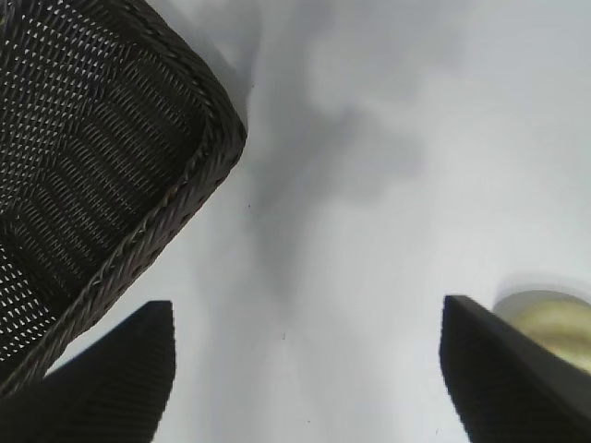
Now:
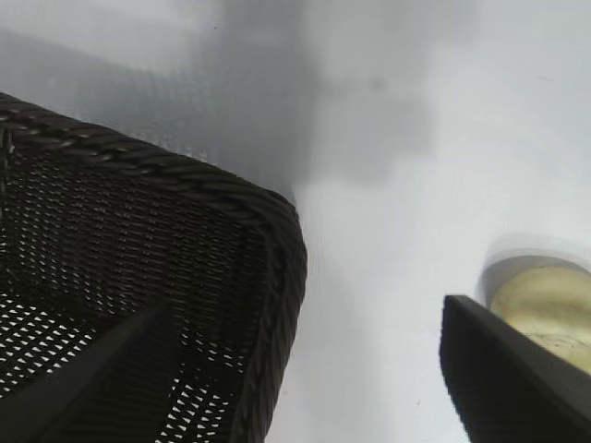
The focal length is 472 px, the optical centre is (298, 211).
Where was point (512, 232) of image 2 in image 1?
[520, 269]
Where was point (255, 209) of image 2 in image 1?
moved
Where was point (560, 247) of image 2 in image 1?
[563, 284]
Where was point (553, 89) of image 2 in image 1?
[552, 147]
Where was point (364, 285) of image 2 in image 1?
[388, 317]
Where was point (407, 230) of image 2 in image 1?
[427, 267]
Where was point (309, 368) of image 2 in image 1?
[337, 395]
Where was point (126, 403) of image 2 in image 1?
on the gripper
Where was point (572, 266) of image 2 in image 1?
[575, 300]
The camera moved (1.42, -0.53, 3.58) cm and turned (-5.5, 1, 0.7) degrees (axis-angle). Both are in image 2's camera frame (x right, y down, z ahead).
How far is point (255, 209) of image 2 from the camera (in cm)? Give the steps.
Same point in image 1: it moved, so can't triangulate
Depth by eye ~ 16.8 cm
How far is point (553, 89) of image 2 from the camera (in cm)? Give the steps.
Same point in image 1: (552, 147)
Lens distortion: small
Without the rotation = (552, 147) rotated by (5.5, -1, -0.7) degrees = (545, 98)
Shift in y = 98 - 89 = 9 px, too small to triangulate
Depth by eye ~ 23.1 cm
